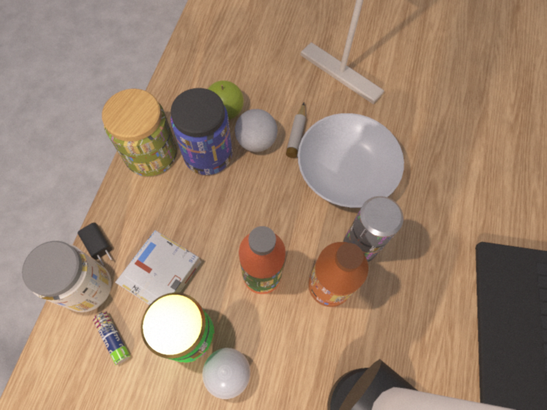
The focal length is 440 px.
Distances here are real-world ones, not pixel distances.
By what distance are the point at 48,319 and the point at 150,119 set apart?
31.0 cm

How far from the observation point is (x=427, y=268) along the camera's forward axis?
64.7 centimetres

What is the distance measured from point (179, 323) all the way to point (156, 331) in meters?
0.026

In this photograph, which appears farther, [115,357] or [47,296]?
[115,357]

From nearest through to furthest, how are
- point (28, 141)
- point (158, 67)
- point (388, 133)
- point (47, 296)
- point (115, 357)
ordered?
point (47, 296)
point (115, 357)
point (388, 133)
point (158, 67)
point (28, 141)

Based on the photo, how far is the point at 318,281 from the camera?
54.7 centimetres

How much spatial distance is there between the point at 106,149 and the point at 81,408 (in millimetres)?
1317

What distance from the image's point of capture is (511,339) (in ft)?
1.969

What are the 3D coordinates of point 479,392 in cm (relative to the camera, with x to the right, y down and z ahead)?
(27.3, 24.9, 58.3)

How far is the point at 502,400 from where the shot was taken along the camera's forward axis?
57.1 cm

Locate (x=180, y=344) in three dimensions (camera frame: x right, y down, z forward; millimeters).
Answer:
(-105, 157, 494)

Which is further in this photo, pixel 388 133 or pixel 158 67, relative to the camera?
pixel 158 67

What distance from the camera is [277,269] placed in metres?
0.520

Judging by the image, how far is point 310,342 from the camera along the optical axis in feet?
1.980

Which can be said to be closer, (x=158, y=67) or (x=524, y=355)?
(x=524, y=355)

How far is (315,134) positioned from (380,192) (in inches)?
5.37

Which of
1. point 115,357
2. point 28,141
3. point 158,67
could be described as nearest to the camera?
point 115,357

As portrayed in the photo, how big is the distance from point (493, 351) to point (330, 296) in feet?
0.795

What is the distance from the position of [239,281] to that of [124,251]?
177 millimetres

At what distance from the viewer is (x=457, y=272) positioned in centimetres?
64.6

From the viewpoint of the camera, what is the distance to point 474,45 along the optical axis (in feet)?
2.653

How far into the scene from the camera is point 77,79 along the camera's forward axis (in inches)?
72.66

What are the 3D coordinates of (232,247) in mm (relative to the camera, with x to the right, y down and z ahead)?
(-60, 63, 652)
